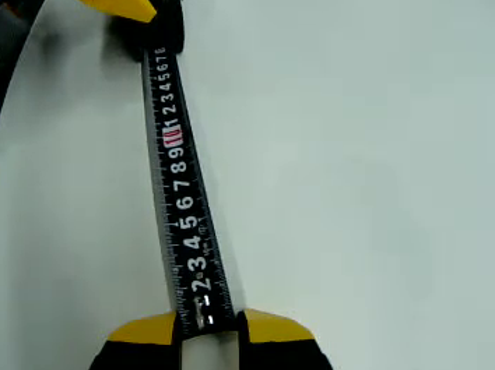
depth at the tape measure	12 centimetres
